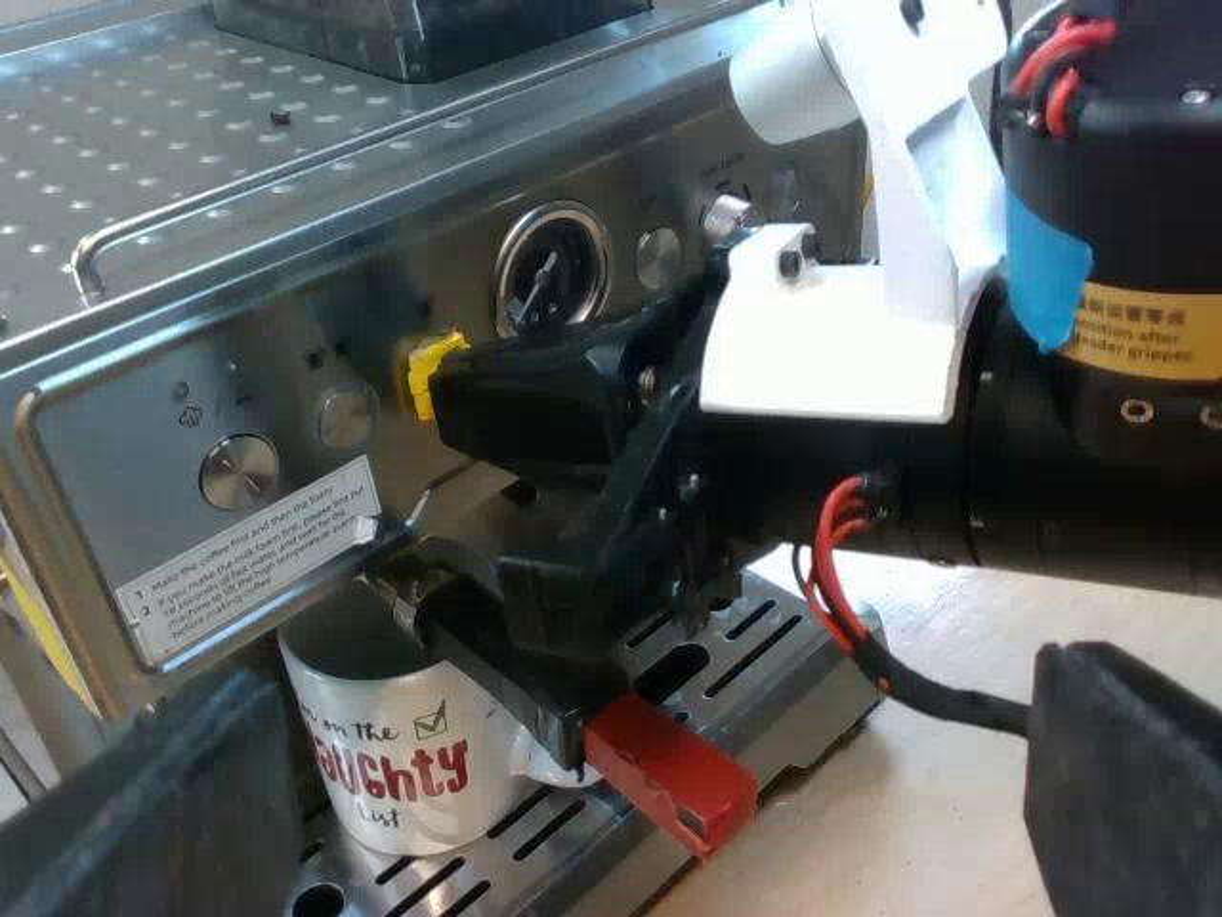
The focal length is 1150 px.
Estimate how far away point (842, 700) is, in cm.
53.0
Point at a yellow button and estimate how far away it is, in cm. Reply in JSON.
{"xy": [430, 365], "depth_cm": 30.3}
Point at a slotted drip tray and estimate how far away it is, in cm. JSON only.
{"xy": [573, 824], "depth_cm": 45.7}
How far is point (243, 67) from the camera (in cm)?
37.5
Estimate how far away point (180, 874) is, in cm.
9.6
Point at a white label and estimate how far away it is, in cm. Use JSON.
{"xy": [258, 554], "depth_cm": 28.9}
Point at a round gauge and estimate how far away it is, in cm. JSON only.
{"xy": [550, 268], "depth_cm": 33.0}
